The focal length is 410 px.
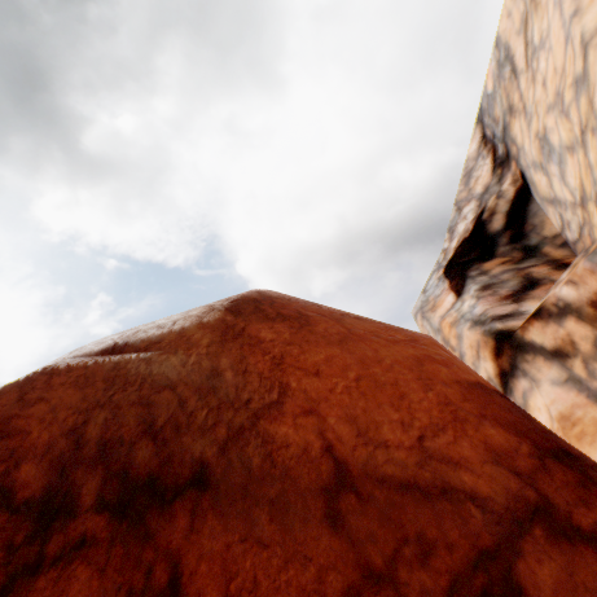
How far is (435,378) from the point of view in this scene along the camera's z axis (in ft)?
7.98

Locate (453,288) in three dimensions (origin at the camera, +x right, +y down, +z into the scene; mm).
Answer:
(4271, -297, 12129)

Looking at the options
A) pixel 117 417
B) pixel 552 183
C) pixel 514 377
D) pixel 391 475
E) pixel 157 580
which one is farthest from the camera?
pixel 552 183

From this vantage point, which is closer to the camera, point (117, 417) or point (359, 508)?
point (359, 508)

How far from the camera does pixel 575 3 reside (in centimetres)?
755

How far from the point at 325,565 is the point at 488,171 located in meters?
14.4

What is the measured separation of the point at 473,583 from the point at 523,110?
12226 mm

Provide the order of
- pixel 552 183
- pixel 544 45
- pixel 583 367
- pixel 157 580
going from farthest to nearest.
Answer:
pixel 552 183 → pixel 544 45 → pixel 583 367 → pixel 157 580

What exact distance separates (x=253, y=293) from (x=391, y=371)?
1239 mm

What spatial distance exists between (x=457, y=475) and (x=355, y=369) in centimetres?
73

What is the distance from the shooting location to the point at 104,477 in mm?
2181

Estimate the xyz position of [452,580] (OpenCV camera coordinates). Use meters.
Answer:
(0.58, 1.09, 1.70)

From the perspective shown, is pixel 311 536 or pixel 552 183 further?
pixel 552 183

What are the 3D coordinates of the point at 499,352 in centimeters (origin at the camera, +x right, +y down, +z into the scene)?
(402, 110, 893)

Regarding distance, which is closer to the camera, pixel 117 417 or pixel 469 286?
pixel 117 417

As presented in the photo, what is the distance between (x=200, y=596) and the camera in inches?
66.8

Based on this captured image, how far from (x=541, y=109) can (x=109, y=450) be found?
439 inches

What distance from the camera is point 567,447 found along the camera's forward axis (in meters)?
2.23

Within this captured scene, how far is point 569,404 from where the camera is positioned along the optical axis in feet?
23.7

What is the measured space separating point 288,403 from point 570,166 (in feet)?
31.0

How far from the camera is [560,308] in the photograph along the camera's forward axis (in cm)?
720

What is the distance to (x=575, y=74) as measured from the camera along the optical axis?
25.5ft

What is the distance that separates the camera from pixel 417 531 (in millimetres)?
1840
